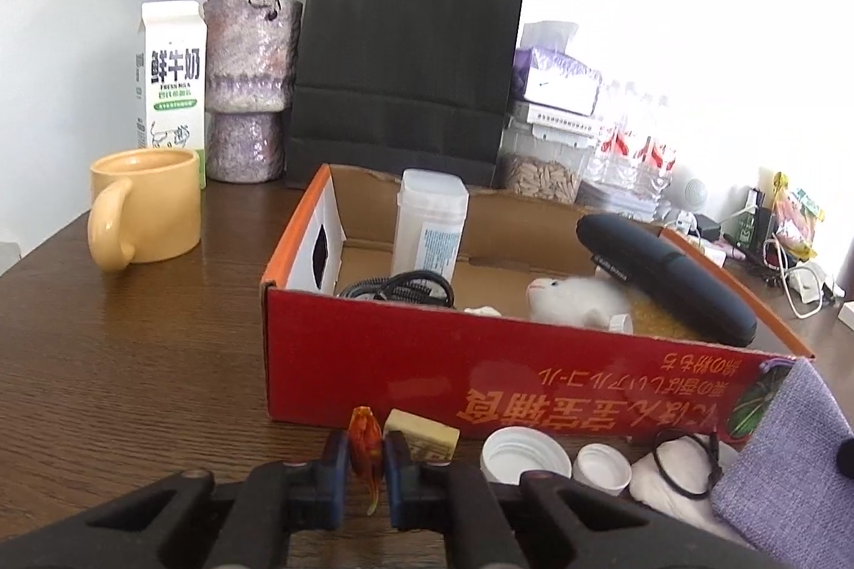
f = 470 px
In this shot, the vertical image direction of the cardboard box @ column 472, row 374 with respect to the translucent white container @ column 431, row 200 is down.
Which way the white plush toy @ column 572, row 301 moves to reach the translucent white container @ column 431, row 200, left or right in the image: left.
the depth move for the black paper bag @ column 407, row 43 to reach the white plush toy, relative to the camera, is closer
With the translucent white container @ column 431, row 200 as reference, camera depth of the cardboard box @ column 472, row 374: closer.
